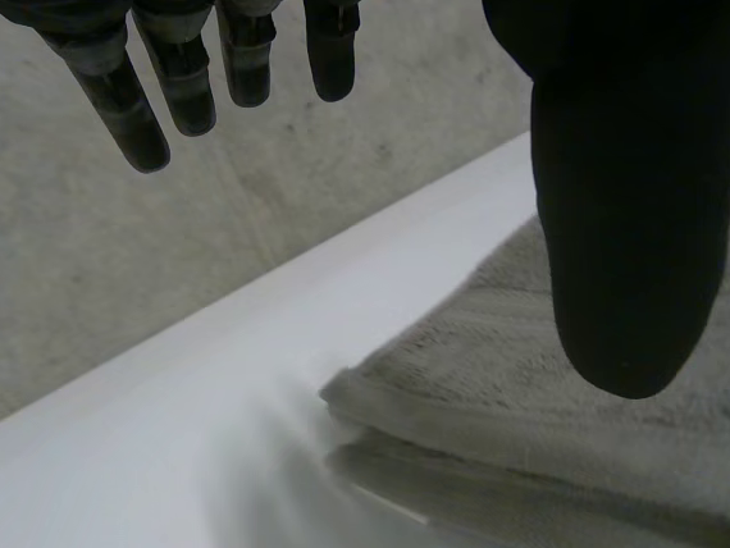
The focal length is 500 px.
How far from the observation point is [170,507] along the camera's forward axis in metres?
0.323

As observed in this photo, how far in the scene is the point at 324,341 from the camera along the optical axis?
44.4 cm

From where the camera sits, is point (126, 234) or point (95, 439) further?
point (126, 234)

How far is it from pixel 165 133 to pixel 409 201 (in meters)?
0.325

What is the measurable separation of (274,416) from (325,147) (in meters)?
0.405

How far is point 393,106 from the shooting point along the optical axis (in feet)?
2.322

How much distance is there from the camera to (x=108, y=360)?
0.572m

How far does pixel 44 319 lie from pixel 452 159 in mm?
577

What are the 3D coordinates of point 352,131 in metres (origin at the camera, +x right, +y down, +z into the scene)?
(-0.017, -0.192, 0.684)

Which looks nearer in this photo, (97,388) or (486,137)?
(97,388)

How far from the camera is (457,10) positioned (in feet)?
2.418

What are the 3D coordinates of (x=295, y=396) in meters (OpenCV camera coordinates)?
(-0.055, 0.095, 0.387)

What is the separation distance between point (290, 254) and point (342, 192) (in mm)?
112

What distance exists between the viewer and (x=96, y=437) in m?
0.422

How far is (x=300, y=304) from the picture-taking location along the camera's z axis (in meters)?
0.520

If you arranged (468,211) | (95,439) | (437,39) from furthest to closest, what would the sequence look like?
(437,39) → (468,211) → (95,439)

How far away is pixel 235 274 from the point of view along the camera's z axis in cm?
63.1

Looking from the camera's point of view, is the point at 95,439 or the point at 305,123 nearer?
the point at 95,439

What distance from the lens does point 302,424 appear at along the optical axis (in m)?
0.357

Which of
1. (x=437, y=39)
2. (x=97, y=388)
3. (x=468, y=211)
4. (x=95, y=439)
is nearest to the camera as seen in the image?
(x=95, y=439)

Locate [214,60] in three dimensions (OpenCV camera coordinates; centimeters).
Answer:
(-17.7, -25.0, 59.1)

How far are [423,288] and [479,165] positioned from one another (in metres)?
0.341

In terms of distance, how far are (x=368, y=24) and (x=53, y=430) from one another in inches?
23.82
